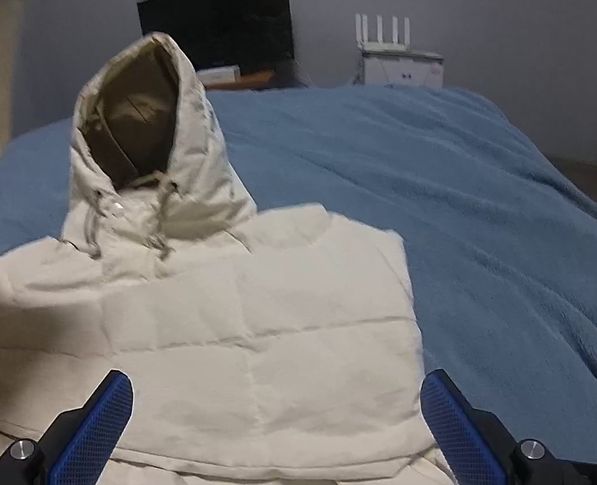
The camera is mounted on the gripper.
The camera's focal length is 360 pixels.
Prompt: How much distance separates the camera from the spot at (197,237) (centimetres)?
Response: About 38.4cm from the camera.

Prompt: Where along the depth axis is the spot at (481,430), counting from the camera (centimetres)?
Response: Roughly 7.1cm from the viewpoint.

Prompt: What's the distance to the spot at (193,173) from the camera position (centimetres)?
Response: That's 36.9cm.

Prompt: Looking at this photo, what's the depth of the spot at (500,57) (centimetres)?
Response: Maybe 139.9cm.

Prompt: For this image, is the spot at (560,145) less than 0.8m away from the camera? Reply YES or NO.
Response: NO.

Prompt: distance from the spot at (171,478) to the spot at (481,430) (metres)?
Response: About 0.206m, straight-line.

